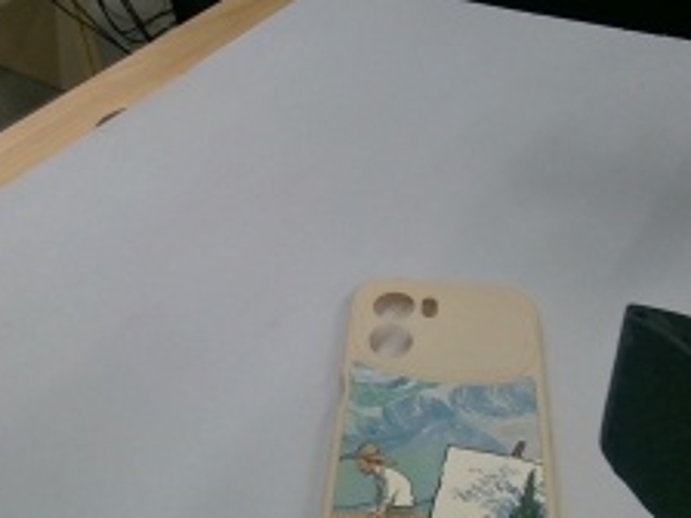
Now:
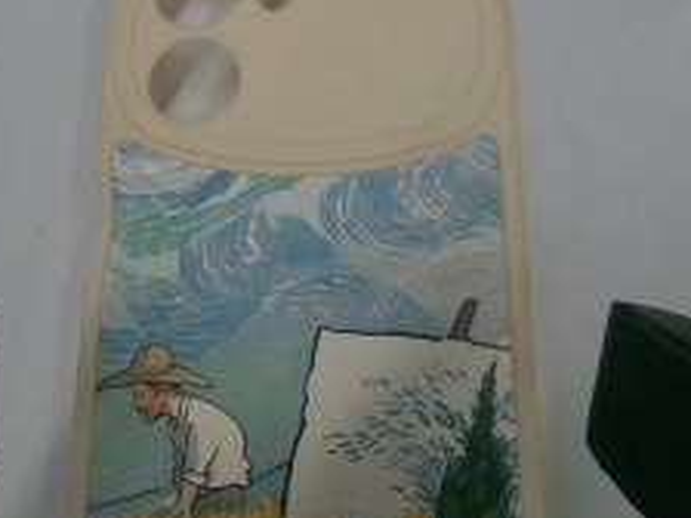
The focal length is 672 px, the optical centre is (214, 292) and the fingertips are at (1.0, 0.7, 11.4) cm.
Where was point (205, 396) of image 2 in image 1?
[393, 467]
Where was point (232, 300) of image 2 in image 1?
[407, 429]
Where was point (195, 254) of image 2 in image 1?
[390, 409]
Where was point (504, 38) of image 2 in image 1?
[538, 338]
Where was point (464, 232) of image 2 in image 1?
[518, 414]
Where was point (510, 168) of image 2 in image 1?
[540, 390]
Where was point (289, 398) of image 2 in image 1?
[433, 472]
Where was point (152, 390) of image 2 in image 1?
[367, 462]
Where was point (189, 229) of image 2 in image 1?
[387, 398]
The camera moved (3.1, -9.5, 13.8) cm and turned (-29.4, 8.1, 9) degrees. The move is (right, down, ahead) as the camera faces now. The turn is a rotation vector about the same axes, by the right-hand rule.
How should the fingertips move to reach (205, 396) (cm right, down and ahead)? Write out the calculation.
Same point in image 1: (393, 467)
Lens distortion: small
Corrected for the turn = (393, 467) rotated by (29.4, -8.1, -9) degrees = (291, 93)
Shift in y = 93 - 396 = -303 px
Pixels from centre = 93 - 292 = -199 px
Depth = (focal length * move down - pixels from centre * move ahead) / shift = (672 * (-9.5) - (-199) * 13.8) / (-303) = (-6384 - (-2746.2)) / (-303) = -3637.8 / (-303) = 12.0 cm
Right of the camera = (x - centre x) * depth / focal length = (205 - 214) * 12.0 / 672 = -0.2 cm
Down from the camera = (y - centre y) * depth / focal length = (396 - 292) * 12.0 / 672 = 1.9 cm
Offset = (right, down, depth) - fingertips = (-0.2, 1.9, 12.0) - (1.0, 0.7, 11.4) = (-1.2, 1.2, 0.6) cm
Is that point where the fingertips would close? maybe
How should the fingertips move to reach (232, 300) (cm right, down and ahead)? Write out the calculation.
Same point in image 1: (407, 429)
Lens distortion: small
Corrected for the turn = (407, 429) rotated by (29.4, -8.1, -9) degrees = (303, 52)
Shift in y = 52 - 300 = -248 px
Pixels from centre = 52 - 292 = -240 px
Depth = (focal length * move down - pixels from centre * move ahead) / shift = (672 * (-9.5) - (-240) * 13.8) / (-248) = (-6384 - (-3312)) / (-248) = -3072 / (-248) = 12.4 cm
Right of the camera = (x - centre x) * depth / focal length = (232 - 214) * 12.4 / 672 = 0.3 cm
Down from the camera = (y - centre y) * depth / focal length = (300 - 292) * 12.4 / 672 = 0.1 cm
Offset = (right, down, depth) - fingertips = (0.3, 0.1, 12.4) - (1.0, 0.7, 11.4) = (-0.7, -0.6, 1.0) cm
Is that point where the fingertips would close? maybe
